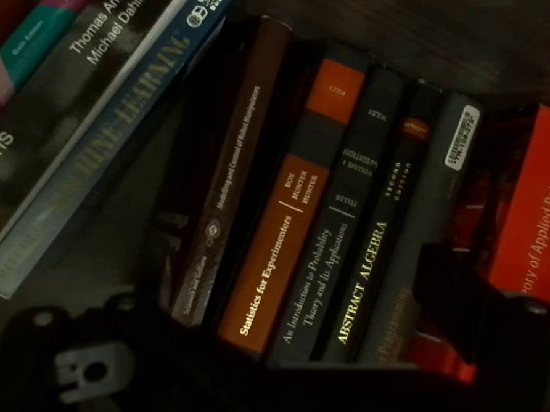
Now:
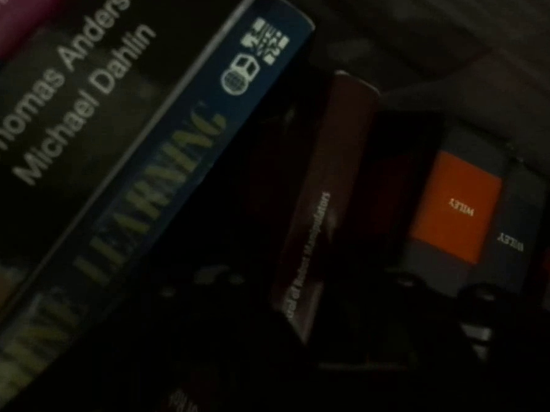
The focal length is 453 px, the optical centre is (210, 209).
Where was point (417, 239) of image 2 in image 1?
[309, 109]
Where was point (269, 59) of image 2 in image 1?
[213, 7]
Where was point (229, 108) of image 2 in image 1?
[191, 34]
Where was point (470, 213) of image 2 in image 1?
[343, 94]
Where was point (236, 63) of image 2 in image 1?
[195, 10]
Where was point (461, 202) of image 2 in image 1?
[337, 87]
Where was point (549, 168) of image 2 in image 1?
[401, 69]
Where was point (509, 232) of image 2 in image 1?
[376, 109]
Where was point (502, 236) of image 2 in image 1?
[371, 111]
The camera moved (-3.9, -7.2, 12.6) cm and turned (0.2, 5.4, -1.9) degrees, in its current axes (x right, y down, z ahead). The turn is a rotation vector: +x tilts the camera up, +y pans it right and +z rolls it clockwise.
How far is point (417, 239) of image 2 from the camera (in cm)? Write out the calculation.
Match in image 1: (309, 109)
Lens distortion: small
Corrected for the turn = (309, 109) rotated by (-0.2, -5.4, 1.9) degrees = (268, 115)
Disparity in x = 268 - 417 = -149 px
Pixels from centre = 268 - 210 = 58 px
Depth = (focal length × move right - pixels from centre × move ahead) / disparity = (453 × (-3.9) - 58 × 12.6) / (-149) = (-1766.7 - 730.8) / (-149) = -2497.5 / (-149) = 16.8 cm
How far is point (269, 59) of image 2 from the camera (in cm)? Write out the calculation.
Match in image 1: (213, 7)
Lens distortion: small
Corrected for the turn = (213, 7) rotated by (-0.2, -5.4, 1.9) degrees = (177, 8)
Disparity in x = 177 - 269 = -92 px
Pixels from centre = 177 - 210 = -33 px
Depth = (focal length × move right - pixels from centre × move ahead) / disparity = (453 × (-3.9) - (-33) × 12.6) / (-92) = (-1766.7 - (-415.8)) / (-92) = -1350.9 / (-92) = 14.7 cm
